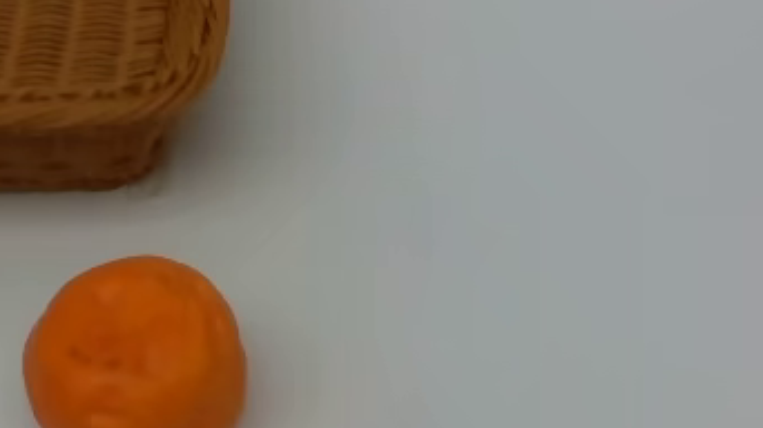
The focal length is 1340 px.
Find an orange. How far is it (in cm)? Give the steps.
Pixel: (134, 364)
Opposite edges: (30, 404), (239, 334)
Size in pixels = sqrt((239 - 30)^2 + (404 - 334)^2) = 220 px
True size: about 7.1 cm
Distance from the camera = focal length * true size / size in pixels = 1340 * 7.1 / 220 = 43.2 cm
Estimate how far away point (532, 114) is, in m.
0.563
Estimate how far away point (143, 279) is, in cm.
43.7
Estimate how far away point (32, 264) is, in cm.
52.6
